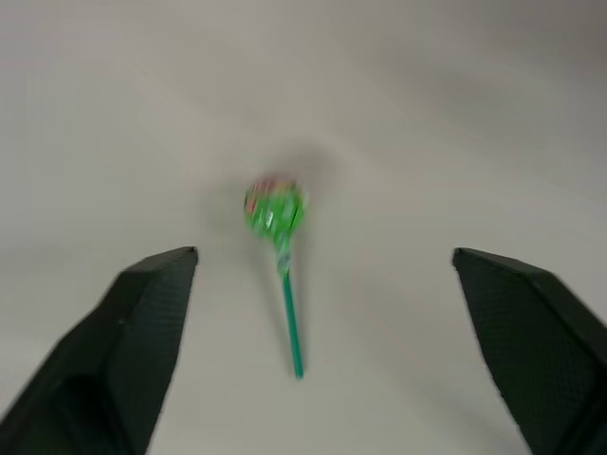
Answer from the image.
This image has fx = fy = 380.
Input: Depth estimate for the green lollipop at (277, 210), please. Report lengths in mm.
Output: 158
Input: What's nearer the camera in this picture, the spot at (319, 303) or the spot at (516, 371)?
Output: spot at (516, 371)
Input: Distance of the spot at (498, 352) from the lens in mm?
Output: 82
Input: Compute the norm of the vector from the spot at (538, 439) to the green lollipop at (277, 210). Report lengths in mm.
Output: 115
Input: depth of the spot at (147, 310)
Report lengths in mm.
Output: 69
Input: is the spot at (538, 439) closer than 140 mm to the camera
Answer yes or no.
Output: yes
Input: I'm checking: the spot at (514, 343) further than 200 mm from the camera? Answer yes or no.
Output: no
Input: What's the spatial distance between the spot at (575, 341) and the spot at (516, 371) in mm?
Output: 18
